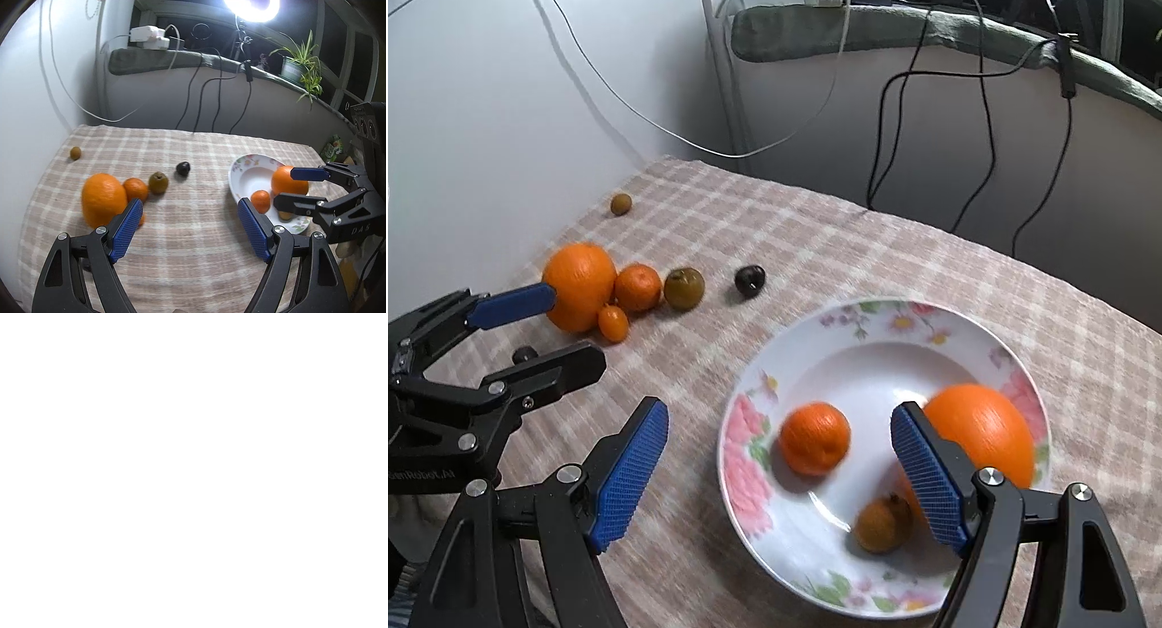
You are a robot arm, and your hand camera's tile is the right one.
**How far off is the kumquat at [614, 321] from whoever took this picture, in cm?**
25.4 centimeters.

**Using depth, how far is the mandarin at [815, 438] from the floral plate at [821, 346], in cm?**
6.3 centimeters.

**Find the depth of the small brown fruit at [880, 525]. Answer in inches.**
5.3 inches.

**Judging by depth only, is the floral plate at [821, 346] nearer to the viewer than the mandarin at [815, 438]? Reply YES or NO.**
NO.

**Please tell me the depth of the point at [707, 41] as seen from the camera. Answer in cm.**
42.2 centimeters.

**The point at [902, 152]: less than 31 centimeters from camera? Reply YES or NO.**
NO.

